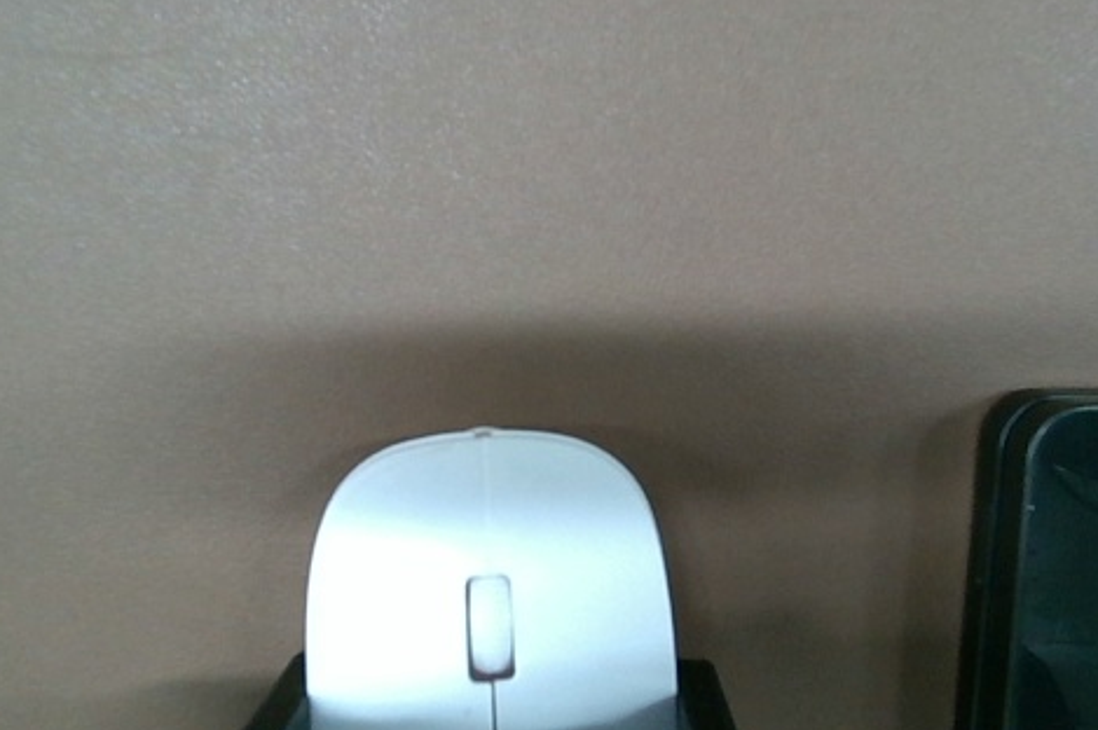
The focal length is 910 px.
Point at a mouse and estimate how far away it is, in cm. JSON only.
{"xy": [490, 621], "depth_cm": 13.5}
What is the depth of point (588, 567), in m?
0.138
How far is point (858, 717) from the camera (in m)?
0.166
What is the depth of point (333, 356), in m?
0.149
